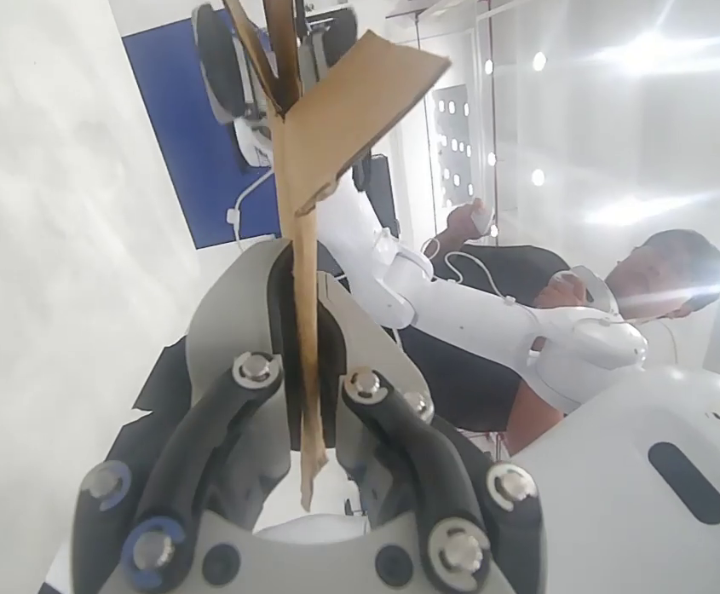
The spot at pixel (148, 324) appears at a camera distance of 0.470m.
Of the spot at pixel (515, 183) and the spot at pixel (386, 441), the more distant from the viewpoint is the spot at pixel (515, 183).
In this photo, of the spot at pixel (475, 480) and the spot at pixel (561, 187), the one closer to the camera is the spot at pixel (475, 480).
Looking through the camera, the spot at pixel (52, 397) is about 0.296m away.
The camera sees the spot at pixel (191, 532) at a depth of 0.059m.
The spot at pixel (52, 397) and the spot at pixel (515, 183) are 7.325m apart.
